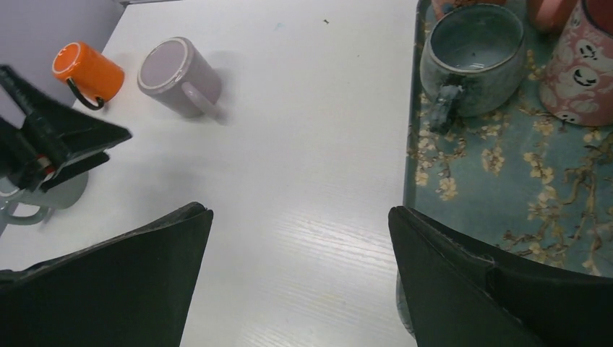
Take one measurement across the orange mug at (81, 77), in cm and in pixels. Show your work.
Physical size ≈ 8.7 cm
Edge pixels: (70, 90), (103, 56)
Apparent size = √((103 - 70)² + (90 - 56)²) = 47 px
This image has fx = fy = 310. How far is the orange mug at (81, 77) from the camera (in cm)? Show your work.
Depth = focal length · physical size / apparent size = 310 · 8.7 / 47 = 57.4 cm
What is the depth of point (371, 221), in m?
0.352
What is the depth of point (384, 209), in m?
0.352
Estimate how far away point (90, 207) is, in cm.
52.7
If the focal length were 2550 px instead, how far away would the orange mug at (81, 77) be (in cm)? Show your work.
Depth = focal length · physical size / apparent size = 2550 · 8.7 / 47 = 472.0 cm
